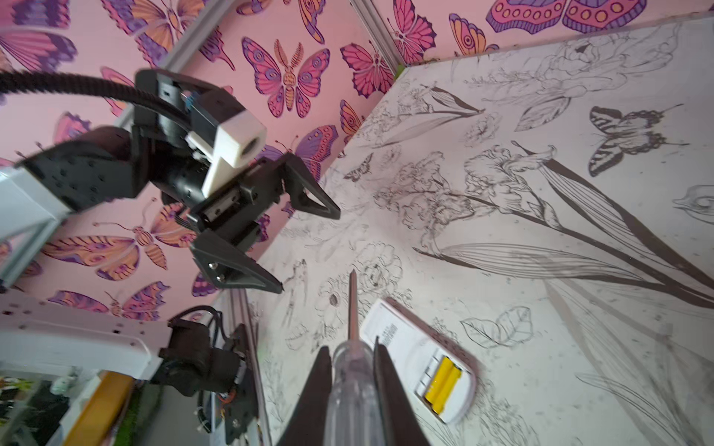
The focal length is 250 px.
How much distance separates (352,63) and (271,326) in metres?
0.654

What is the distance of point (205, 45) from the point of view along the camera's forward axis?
0.544 m

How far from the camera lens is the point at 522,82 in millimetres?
394

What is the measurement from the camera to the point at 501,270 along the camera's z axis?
277mm

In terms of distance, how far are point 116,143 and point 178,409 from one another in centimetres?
57.4

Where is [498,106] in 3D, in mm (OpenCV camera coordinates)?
(236, -165, 402)

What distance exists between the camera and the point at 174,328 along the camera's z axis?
0.406m

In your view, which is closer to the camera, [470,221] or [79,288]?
[470,221]

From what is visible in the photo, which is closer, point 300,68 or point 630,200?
point 630,200

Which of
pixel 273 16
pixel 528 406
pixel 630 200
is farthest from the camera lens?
pixel 273 16

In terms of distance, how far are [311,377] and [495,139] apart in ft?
1.323

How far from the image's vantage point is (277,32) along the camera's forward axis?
0.596 m

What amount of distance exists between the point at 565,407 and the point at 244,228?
1.042 feet

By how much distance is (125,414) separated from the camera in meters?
0.621

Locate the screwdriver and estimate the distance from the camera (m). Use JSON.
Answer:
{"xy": [349, 371], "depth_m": 0.078}

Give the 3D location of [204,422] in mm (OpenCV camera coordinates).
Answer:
(-268, 354, 462)

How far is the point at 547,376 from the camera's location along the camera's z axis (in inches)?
8.34

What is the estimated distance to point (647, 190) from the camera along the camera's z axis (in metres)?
0.231
